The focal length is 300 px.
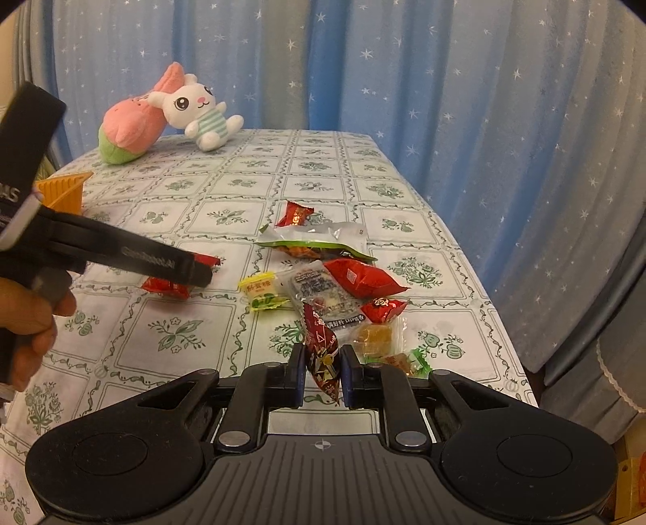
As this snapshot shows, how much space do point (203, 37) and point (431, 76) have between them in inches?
25.36

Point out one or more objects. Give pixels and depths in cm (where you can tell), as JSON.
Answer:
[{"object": "white bunny plush", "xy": [198, 111], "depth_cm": 48.3}, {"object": "pink-and-green plush", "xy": [128, 129], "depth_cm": 41.5}, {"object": "orange tray", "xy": [65, 194]}, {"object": "green-and-silver bag", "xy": [319, 240], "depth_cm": 27.7}, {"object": "dark red candy wrapper", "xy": [321, 355], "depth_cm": 12.6}]

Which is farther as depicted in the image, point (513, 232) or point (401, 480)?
point (513, 232)

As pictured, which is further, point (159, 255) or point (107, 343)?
point (107, 343)

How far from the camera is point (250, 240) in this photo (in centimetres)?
30.9

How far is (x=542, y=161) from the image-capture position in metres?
0.64

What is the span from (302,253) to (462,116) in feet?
2.16

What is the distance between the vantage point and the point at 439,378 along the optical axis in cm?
8.3

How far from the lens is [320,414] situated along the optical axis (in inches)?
6.77

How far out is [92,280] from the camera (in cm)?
24.4

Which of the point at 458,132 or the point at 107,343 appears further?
the point at 458,132

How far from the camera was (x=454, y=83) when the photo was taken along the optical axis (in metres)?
0.59

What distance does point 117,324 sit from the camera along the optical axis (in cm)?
20.8

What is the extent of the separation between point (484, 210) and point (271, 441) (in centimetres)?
86.6

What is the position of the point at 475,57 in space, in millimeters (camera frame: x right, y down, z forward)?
(379, -548, 521)

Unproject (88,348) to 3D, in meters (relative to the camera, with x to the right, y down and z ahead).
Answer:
(-0.189, 0.055, 0.186)

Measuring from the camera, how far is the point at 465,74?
562mm

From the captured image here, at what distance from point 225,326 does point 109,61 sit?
3.816 feet
